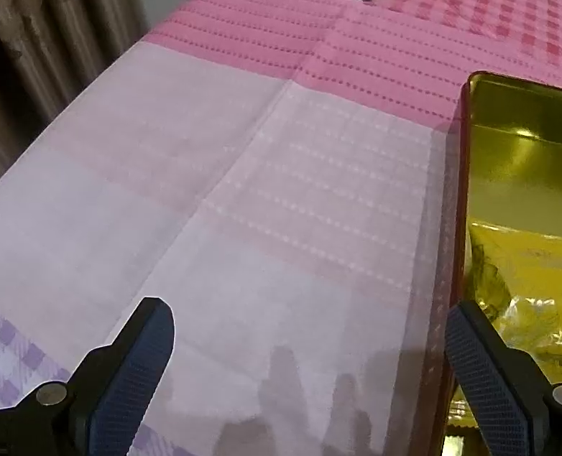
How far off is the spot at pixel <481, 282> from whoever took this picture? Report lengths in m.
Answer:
0.177
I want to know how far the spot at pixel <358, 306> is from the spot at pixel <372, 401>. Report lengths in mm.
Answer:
49
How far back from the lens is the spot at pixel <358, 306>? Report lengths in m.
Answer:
0.219
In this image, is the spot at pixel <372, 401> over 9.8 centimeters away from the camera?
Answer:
Yes
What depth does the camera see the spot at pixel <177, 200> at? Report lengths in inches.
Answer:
10.2
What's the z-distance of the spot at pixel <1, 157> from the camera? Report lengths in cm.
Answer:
66.0
